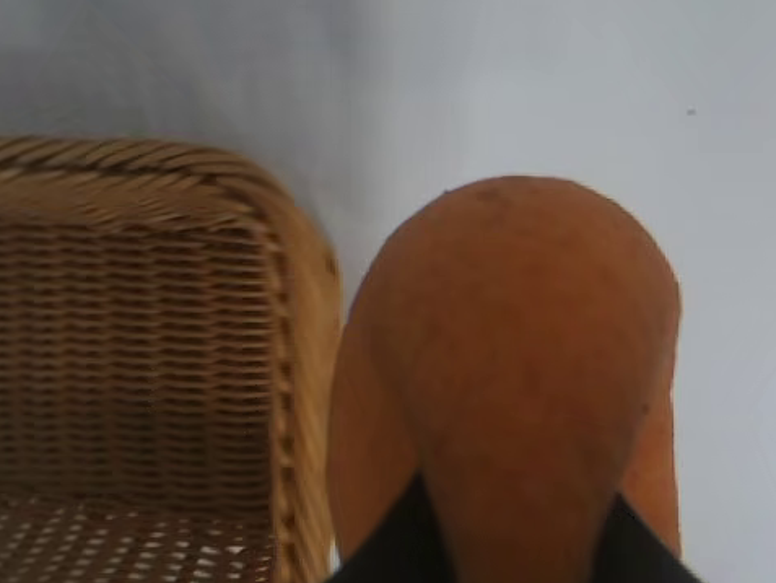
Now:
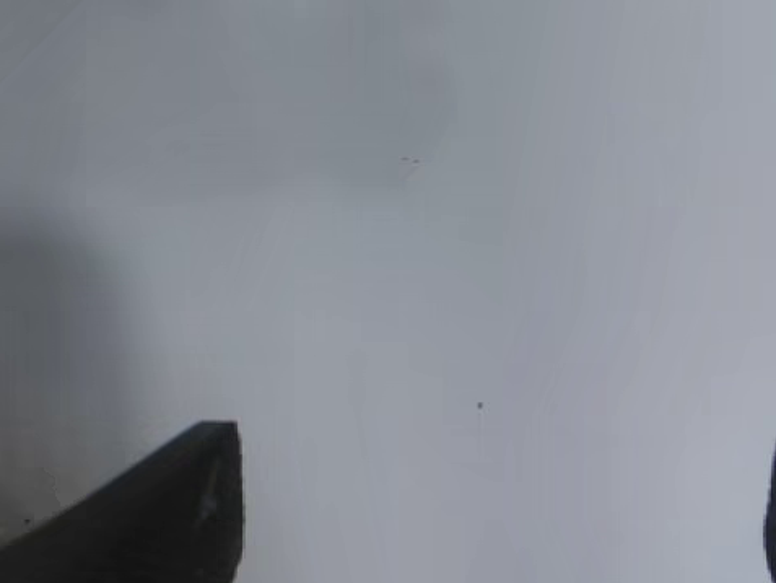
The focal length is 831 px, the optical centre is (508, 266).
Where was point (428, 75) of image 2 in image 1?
out of view
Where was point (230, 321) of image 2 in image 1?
[459, 4]
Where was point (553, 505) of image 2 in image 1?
[753, 212]
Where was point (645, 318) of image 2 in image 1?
out of view
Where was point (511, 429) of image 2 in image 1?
[720, 133]
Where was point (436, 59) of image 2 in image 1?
out of view
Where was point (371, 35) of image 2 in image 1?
out of view
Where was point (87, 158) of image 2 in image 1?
out of view
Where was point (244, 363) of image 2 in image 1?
[469, 46]
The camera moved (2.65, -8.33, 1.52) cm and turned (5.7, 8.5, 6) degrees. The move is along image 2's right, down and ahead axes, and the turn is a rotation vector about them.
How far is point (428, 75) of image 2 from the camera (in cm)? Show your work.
In image 1: out of view, so can't triangulate
Depth by eye ~ 30.6 cm
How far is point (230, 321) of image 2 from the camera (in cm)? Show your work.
In image 1: (459, 4)
Lens distortion: small
Without the rotation = (459, 4) rotated by (-5.7, -8.5, -6) degrees = (313, 101)
Disparity in y = 101 - 321 = -220 px
Pixels from centre = 101 - 266 = -165 px
Depth = (focal length * move down - pixels from centre * move ahead) / disparity = (831 * (-8.33) - (-165) * 1.52) / (-220) = (-6922.23 - (-250.8)) / (-220) = -6671.43 / (-220) = 30.3 cm
